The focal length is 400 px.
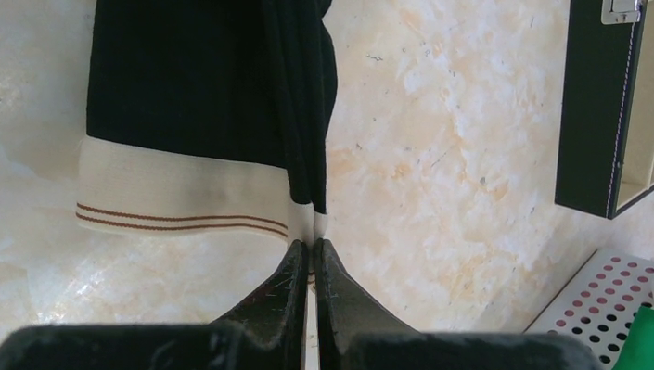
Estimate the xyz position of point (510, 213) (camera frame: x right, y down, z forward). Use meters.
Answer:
(0.154, 0.024, 0.336)

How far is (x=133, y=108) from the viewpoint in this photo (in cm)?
16.4

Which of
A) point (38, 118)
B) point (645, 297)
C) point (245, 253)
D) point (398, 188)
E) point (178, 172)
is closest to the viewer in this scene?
point (38, 118)

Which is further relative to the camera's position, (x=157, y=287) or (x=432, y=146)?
(x=432, y=146)

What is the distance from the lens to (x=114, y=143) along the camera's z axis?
16.4cm

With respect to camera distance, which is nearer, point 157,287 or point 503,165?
point 157,287

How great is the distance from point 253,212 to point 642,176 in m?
0.36

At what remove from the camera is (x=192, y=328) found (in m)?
0.03

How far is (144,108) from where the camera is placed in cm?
16.6

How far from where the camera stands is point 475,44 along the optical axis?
264mm

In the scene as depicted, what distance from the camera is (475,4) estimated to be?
0.837ft

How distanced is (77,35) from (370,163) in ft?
0.52

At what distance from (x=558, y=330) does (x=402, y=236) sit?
0.24 m

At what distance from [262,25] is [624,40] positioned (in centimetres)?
26.5

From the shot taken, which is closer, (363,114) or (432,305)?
(363,114)

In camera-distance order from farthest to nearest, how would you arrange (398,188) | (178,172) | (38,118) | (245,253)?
(398,188) > (245,253) > (178,172) > (38,118)

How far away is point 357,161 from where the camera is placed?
0.771 feet

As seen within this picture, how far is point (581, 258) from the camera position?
1.427 feet

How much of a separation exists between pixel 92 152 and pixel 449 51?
207 millimetres

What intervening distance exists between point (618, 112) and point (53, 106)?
359 mm

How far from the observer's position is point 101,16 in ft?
0.49

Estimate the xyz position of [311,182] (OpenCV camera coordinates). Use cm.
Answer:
(-0.6, -0.1, 15.7)

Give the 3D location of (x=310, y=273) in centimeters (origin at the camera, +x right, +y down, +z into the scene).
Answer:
(-0.5, 2.6, 11.7)
